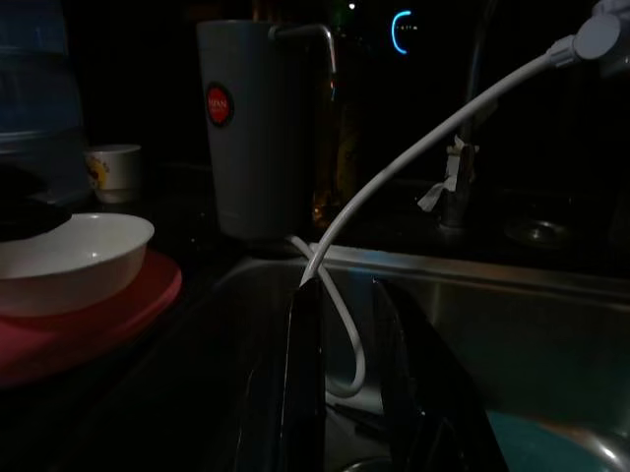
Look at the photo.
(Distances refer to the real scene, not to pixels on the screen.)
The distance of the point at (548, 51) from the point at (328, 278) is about 31.1 centimeters.
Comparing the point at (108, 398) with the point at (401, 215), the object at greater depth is the point at (401, 215).
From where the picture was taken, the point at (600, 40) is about 26.4 centimeters away.
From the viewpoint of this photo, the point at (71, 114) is 57.6 centimeters away.
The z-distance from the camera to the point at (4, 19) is 50.8 centimeters.
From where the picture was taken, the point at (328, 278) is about 47.9 centimeters away.
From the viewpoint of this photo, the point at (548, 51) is 29.2 centimeters away.
